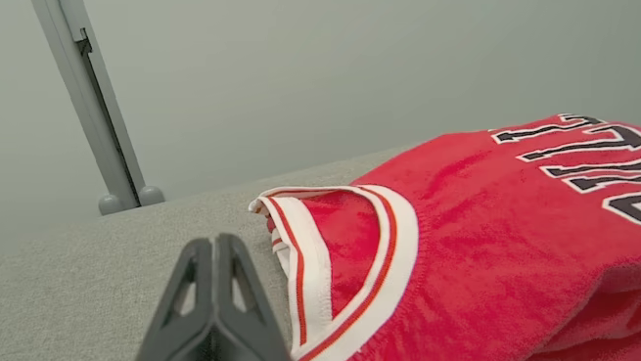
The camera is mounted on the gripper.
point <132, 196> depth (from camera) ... 75.0 centimetres
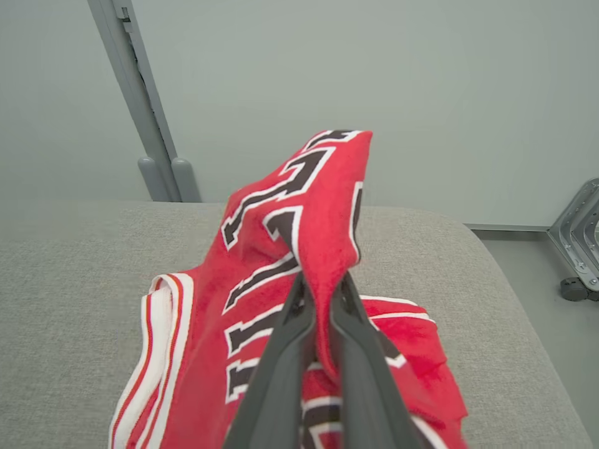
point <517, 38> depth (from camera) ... 52.2 centimetres
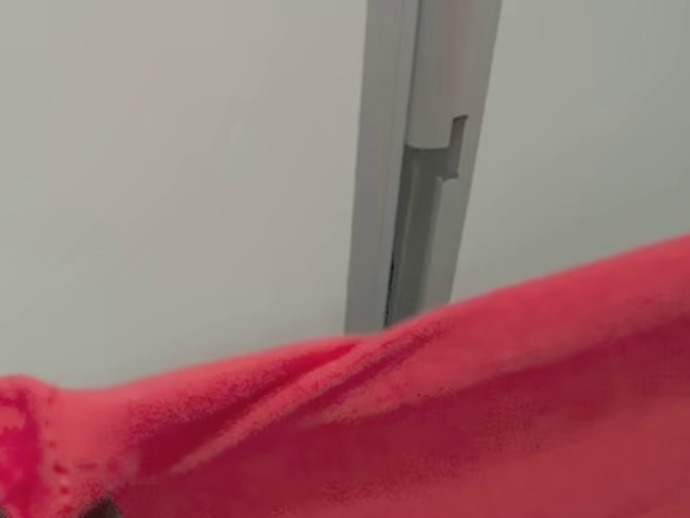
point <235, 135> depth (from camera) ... 42.0 centimetres
